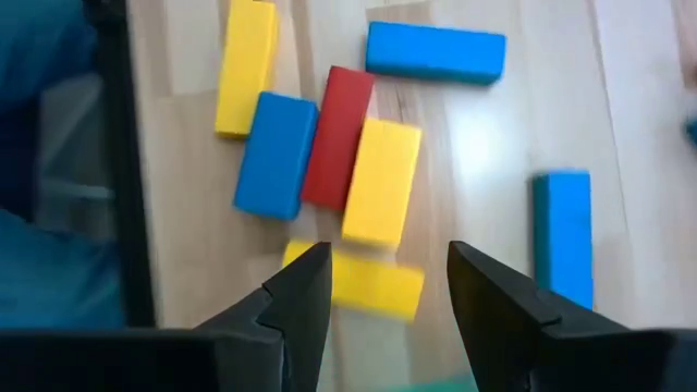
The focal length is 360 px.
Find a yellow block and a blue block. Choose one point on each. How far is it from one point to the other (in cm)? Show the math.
Yellow block: pixel (253, 20), depth ≈ 19.1 cm
Blue block: pixel (279, 145), depth ≈ 17.6 cm
Offset in the image plane ≈ 7.3 cm
Depth offset = 19.1 - 17.6 = 1.5 cm
Distance = sqrt(offset in the image plane^2 + depth offset^2) = sqrt(7.3^2 + 1.5^2) = 7.5 cm
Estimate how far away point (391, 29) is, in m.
0.190
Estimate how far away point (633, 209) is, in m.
0.200
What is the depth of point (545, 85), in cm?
20.3
